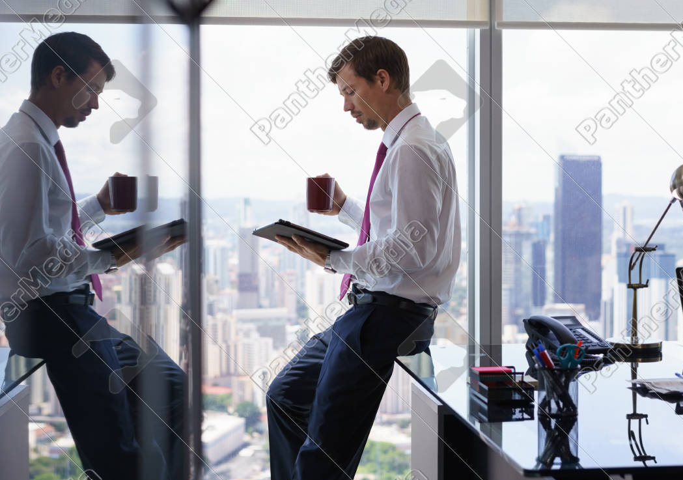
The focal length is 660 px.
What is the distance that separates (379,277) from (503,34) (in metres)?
1.30

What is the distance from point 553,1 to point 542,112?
45cm

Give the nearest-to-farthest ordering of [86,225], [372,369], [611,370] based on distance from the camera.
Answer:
[86,225], [611,370], [372,369]

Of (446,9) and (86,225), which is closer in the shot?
(86,225)

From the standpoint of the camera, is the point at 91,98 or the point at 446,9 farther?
the point at 446,9

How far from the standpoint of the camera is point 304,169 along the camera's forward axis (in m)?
2.65

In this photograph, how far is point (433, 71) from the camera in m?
2.73

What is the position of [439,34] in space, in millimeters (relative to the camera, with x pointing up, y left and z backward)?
(841, -401, -2732)

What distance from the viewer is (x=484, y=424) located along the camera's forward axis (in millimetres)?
1224

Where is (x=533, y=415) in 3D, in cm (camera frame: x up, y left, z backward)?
(-34, -38, -127)

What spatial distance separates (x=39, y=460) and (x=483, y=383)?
3.15 ft

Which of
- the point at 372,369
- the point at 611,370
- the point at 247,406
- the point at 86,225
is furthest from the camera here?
the point at 247,406

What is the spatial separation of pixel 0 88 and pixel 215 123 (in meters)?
1.84

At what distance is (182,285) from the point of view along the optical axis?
80 centimetres

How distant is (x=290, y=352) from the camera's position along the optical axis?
103 inches

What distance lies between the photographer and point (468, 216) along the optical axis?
2821 mm

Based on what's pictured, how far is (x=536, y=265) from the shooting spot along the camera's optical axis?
2.81 m

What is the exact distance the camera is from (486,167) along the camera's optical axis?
2.79 meters

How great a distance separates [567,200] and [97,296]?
95.5 inches

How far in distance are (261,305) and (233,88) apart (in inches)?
33.7

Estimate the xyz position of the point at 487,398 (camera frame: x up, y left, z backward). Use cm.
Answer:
(-34, -31, -139)

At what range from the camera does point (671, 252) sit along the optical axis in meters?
2.83

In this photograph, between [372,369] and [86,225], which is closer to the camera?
[86,225]
